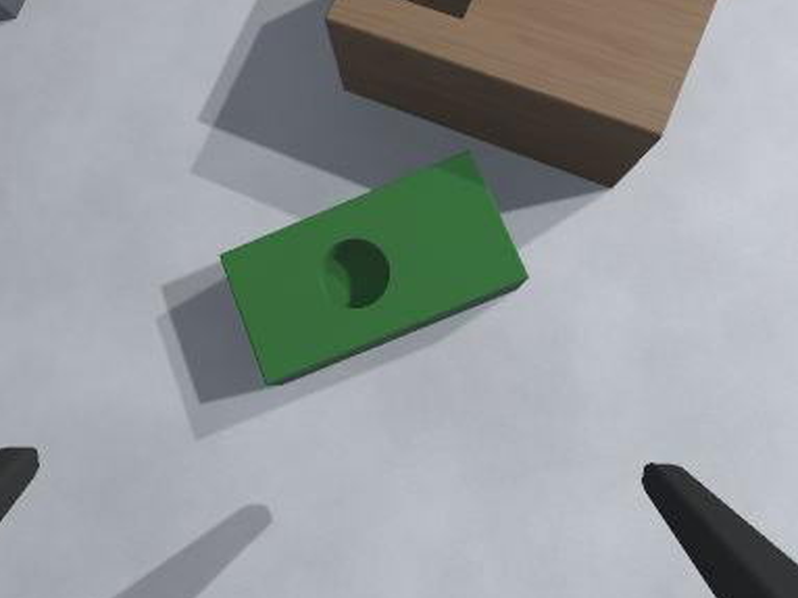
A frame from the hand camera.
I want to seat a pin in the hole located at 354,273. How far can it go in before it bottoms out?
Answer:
1 centimetre
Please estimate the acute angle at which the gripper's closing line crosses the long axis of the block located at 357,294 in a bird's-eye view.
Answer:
23°
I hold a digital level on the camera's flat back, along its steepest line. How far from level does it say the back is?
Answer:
8°
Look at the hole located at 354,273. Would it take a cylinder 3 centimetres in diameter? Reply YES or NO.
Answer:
NO
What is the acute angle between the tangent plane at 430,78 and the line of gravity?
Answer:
0°
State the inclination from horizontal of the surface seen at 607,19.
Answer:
0°
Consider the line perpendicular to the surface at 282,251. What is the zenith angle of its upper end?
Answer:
0°
